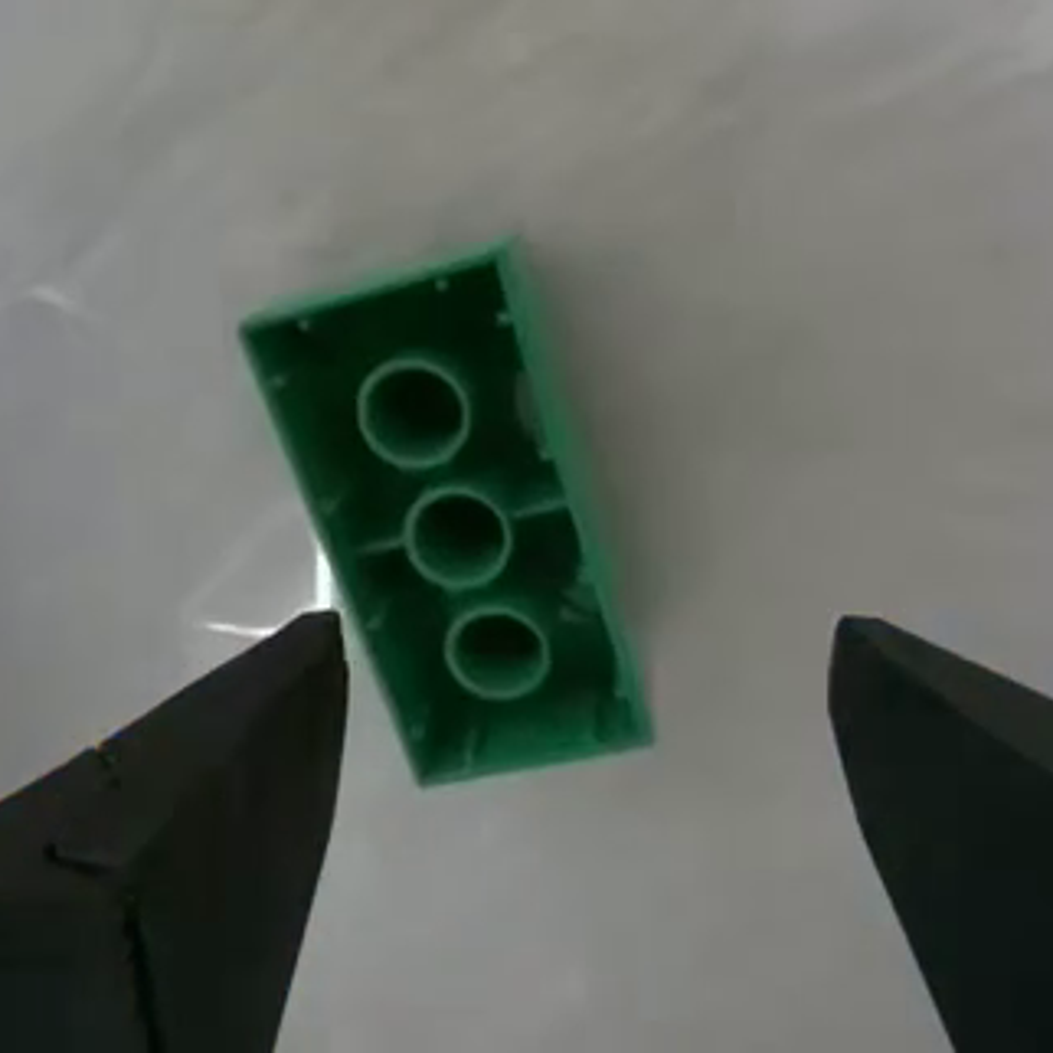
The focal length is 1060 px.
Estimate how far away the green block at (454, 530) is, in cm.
13.1
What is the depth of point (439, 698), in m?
0.135
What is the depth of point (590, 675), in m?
0.134
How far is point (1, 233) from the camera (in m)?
0.139
